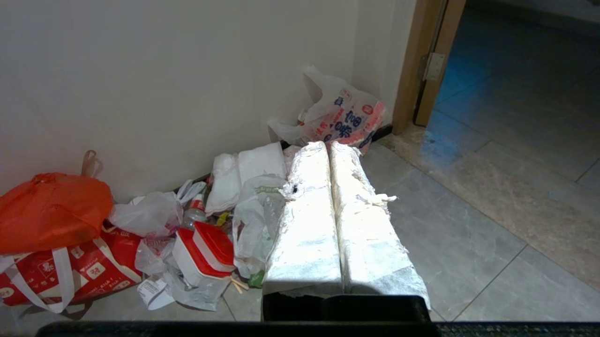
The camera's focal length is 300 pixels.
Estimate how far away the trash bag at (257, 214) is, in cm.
74.7
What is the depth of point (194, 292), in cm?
73.4
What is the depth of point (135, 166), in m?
0.872
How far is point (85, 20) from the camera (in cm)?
62.4
